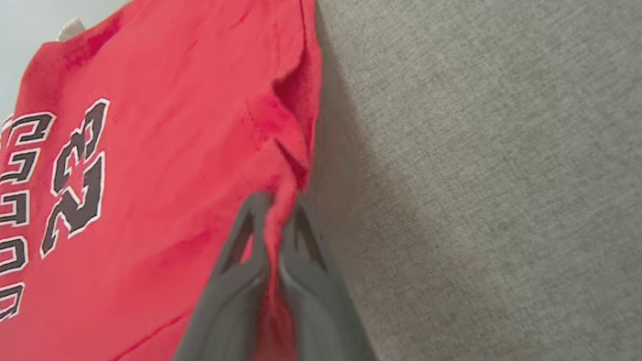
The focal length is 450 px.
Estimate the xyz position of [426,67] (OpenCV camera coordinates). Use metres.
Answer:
(0.037, -0.039, 0.159)

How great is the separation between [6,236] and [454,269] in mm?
312

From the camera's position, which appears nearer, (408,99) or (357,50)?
(408,99)

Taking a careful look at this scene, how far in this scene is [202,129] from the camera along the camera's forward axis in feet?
0.664

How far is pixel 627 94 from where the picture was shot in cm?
11.9

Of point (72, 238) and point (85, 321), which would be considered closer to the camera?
point (85, 321)

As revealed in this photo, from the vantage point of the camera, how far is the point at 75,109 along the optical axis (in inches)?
12.50

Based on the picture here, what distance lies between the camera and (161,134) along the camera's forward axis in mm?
223

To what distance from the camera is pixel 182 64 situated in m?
0.240

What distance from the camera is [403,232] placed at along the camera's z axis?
14.6 centimetres

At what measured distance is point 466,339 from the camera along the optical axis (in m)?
0.126

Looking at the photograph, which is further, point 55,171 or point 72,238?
point 55,171

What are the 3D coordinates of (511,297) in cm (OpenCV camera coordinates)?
(5.2, 3.2, 12.3)

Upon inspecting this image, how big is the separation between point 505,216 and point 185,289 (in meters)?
0.117

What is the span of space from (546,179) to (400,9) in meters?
0.086

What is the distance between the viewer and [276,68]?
0.187m

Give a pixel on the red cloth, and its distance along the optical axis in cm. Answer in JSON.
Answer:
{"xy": [145, 177], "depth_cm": 21.8}

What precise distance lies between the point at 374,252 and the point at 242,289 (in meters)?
0.078
